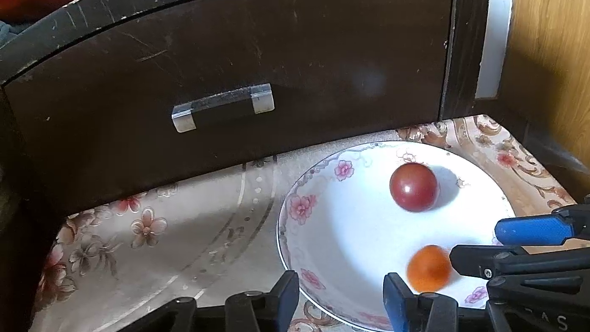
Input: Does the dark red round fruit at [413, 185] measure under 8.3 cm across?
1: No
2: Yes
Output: 2
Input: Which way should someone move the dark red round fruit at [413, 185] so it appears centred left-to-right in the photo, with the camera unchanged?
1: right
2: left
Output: 2
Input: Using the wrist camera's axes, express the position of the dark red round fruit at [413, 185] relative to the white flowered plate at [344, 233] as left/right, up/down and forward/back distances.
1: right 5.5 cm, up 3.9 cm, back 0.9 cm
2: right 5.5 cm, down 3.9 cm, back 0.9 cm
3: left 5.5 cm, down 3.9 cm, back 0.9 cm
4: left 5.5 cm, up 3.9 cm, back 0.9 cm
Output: 1
